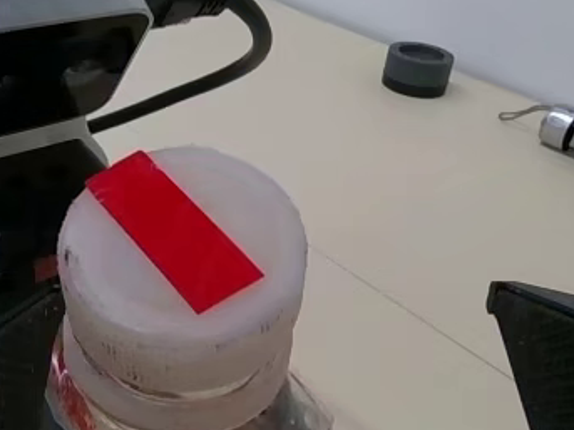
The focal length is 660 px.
| distance from camera to pixel (148,429) | 10.7 centimetres |
| depth reading for the cap at (179,265) | 10.0 centimetres |
| pixel (39,151)–the cap at (179,265) distance | 8.4 centimetres |
| viewer distance to pixel (281,265) | 10.3 centimetres |
| estimated 3D distance, pixel (564,300) to pixel (126,213) | 6.5 centimetres |
| spatial distance pixel (148,429) to pixel (536,307) | 6.3 centimetres |
| direct distance pixel (281,265)–pixel (548,399) | 4.1 centimetres |
| pixel (564,300) depth | 9.4 centimetres |
